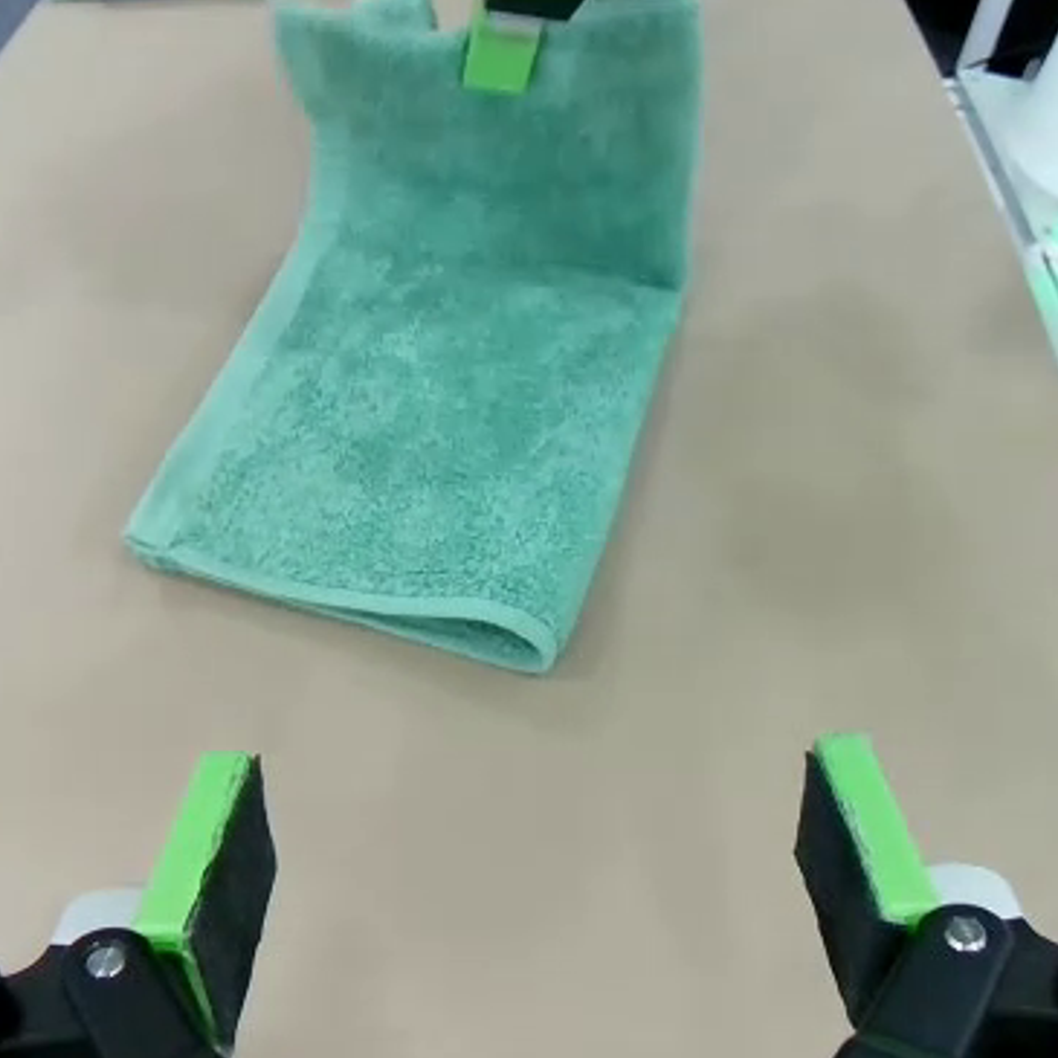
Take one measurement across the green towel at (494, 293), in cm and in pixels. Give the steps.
Actual size ≈ 17.2 cm
Opposite edges: (296, 236), (669, 345)
Size in pixels = √((669 - 296)² + (345 - 236)²) = 389 px
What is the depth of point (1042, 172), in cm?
74.6
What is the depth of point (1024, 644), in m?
0.373
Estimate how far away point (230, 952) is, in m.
0.111
